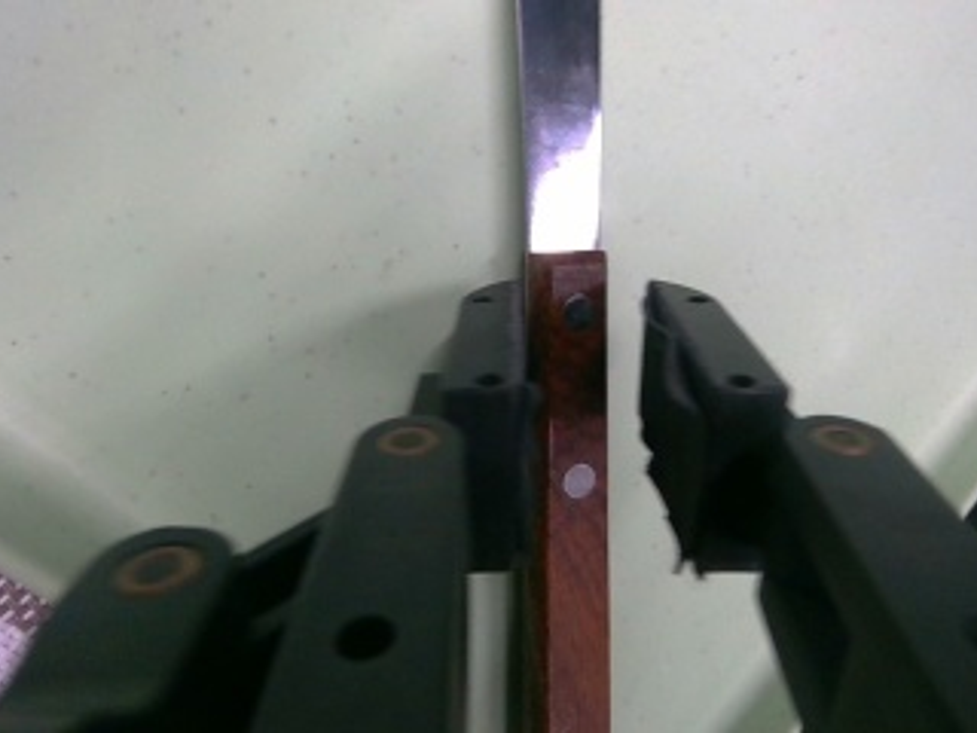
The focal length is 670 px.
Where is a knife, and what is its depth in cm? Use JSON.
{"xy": [566, 603], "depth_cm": 10.3}
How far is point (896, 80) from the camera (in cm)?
14.2
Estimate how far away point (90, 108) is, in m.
0.083
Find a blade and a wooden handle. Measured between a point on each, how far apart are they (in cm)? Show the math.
Blade: at (554, 224), depth ≈ 10.4 cm
Wooden handle: at (566, 276), depth ≈ 10.0 cm
Gap in the image plane ≈ 0.9 cm
Depth gap = 10.4 - 10.0 = 0.4 cm
Straight-line distance = sqrt(gap in the image plane^2 + depth gap^2) = sqrt(0.9^2 + 0.4^2) = 1.0 cm
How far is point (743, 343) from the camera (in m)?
0.089
